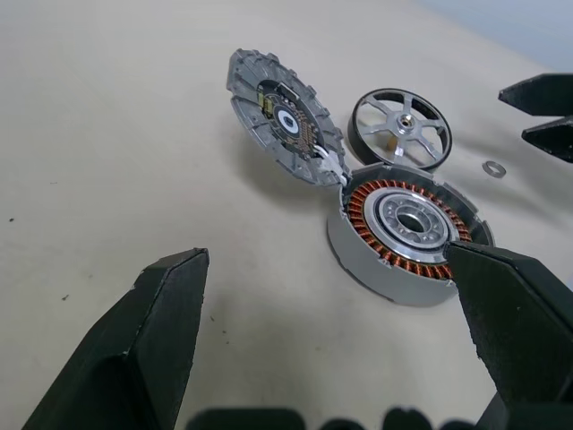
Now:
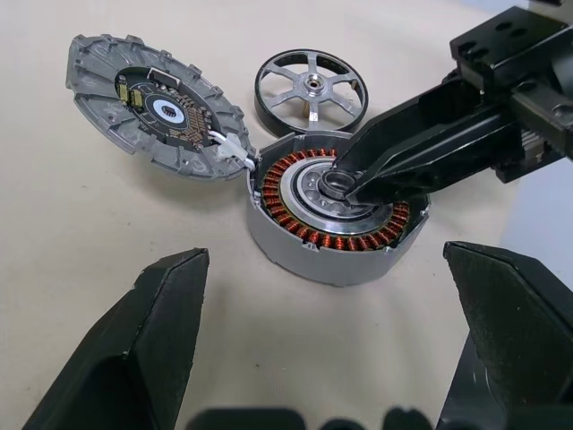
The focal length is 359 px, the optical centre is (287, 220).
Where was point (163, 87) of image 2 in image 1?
[286, 100]
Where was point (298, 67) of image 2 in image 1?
[394, 105]
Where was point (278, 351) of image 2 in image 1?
[335, 344]
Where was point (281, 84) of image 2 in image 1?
[375, 116]
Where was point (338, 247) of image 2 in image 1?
[408, 269]
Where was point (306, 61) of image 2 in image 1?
[402, 101]
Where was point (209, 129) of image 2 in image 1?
[315, 143]
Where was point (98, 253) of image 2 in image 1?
[202, 224]
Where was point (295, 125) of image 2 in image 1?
[381, 156]
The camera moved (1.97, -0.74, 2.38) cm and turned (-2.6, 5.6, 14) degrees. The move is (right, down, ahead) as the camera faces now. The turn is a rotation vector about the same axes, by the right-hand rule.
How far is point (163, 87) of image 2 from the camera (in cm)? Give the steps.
Same point in image 1: (286, 100)
Lens distortion: small
Without the rotation = (286, 100) rotated by (2.6, -5.6, -14) degrees = (219, 89)
Shift in x = 219 - 163 = 56 px
Pixels from centre = 219 - 287 = -68 px
Depth = (focal length * move right - pixels from centre * move ahead) / shift = (359 * 1.97 - (-68) * 2.38) / 56 = (707.23 - (-161.84)) / 56 = 869.07 / 56 = 15.5 cm
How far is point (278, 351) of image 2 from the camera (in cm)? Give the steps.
Same point in image 1: (335, 344)
Lens distortion: small
Without the rotation = (335, 344) rotated by (2.6, -5.6, -14) degrees = (325, 314)
Shift in x = 325 - 278 = 47 px
Pixels from centre = 325 - 287 = 38 px
Depth = (focal length * move right - pixels from centre * move ahead) / shift = (359 * 1.97 - 38 * 2.38) / 47 = (707.23 - 90.44) / 47 = 616.79 / 47 = 13.1 cm
